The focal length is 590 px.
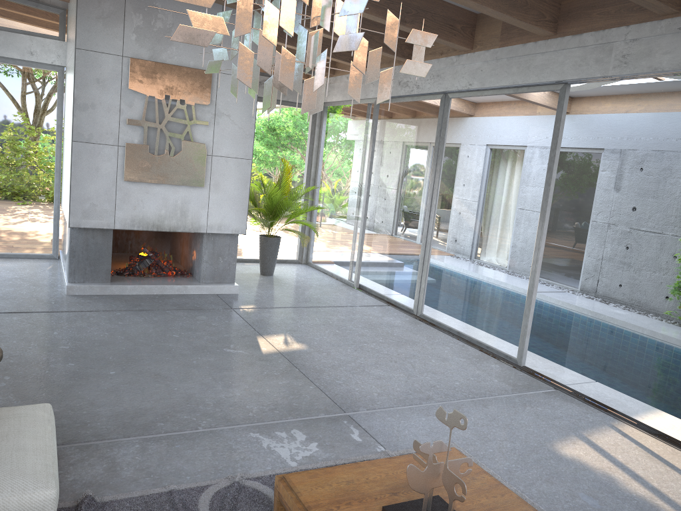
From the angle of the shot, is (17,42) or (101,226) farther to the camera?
(17,42)

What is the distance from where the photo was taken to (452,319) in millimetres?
6812

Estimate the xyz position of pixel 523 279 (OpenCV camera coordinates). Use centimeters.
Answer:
(181, 24, 584)

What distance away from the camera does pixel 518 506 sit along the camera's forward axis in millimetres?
2676

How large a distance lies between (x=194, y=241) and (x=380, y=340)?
3.01 m

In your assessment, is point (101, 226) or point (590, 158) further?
point (590, 158)

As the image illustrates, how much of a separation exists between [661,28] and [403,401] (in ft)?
11.3

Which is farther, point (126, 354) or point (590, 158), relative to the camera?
point (590, 158)

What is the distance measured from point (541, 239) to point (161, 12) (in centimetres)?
475

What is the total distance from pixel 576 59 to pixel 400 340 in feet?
10.5

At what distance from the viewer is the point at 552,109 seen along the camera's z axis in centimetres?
557

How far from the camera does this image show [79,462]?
3.28 metres

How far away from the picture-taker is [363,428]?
4.10m

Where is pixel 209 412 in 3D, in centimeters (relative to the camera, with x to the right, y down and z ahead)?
(-91, 109, 409)

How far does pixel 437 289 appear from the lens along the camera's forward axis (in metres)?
7.07

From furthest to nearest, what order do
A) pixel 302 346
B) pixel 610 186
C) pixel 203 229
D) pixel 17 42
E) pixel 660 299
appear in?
pixel 610 186
pixel 660 299
pixel 17 42
pixel 203 229
pixel 302 346

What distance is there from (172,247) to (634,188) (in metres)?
7.30

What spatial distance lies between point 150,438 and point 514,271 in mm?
3854

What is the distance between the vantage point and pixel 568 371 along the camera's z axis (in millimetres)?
5864

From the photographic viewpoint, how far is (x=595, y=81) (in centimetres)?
515

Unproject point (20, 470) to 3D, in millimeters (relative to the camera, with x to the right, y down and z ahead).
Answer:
(-1422, 953, 2619)

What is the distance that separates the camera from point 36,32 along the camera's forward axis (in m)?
7.84

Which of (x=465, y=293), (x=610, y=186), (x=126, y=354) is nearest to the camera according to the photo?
(x=126, y=354)
